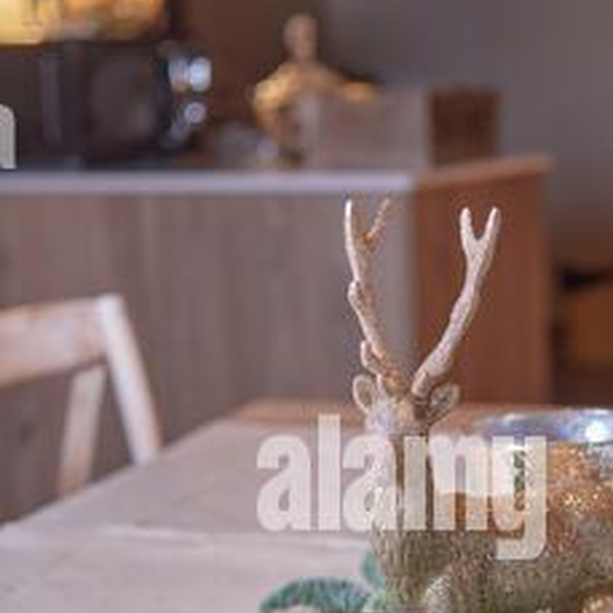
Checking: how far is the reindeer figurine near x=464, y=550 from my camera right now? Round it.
The depth is 1.6 m.

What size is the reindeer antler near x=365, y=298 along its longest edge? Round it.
I make the reindeer antler near x=365, y=298 about 0.1 m.

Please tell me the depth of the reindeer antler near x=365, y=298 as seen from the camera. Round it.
The camera is 1.5 m from the reindeer antler near x=365, y=298.

